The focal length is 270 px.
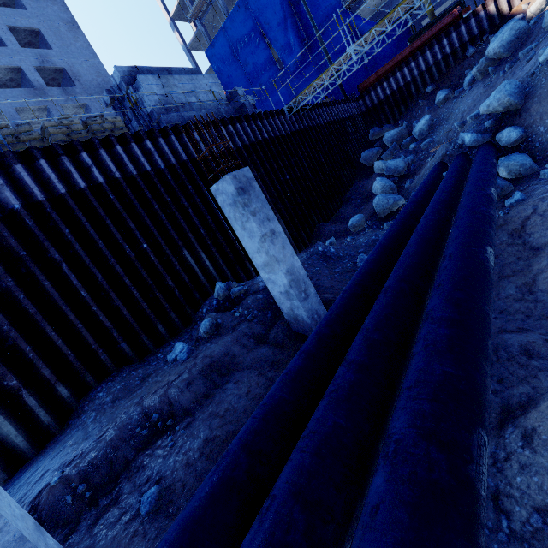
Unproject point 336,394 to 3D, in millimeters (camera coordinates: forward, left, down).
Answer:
(2797, -634, 1228)

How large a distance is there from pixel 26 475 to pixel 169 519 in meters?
3.60

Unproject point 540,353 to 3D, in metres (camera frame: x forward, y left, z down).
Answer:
(4.35, -4.23, 1.26)

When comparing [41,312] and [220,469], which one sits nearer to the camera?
[220,469]

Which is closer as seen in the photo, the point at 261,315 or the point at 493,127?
the point at 261,315

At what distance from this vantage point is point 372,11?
2739 cm

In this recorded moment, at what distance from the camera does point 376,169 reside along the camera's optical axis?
53.8 ft

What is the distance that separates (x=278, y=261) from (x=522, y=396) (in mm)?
4217

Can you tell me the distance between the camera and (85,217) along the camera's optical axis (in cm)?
717

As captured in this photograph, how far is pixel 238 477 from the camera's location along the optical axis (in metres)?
2.59

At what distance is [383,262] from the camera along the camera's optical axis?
557 centimetres

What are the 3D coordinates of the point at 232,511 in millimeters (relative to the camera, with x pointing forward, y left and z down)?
(2400, 364, 2082)

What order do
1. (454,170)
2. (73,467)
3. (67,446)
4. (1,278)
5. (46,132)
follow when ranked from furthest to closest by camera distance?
(454,170), (46,132), (1,278), (67,446), (73,467)

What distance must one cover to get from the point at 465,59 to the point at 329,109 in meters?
8.92

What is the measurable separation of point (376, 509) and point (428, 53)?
2522 centimetres

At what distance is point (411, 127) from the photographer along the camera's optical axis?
18797mm

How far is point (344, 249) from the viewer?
10.0 m

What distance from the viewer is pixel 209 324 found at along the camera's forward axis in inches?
267

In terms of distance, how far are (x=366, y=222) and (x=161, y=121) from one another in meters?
9.62

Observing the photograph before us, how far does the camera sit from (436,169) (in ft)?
36.3

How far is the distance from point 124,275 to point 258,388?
4974 mm

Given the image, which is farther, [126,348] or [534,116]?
[534,116]

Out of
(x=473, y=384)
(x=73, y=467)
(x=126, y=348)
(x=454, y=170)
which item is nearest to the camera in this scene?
(x=473, y=384)
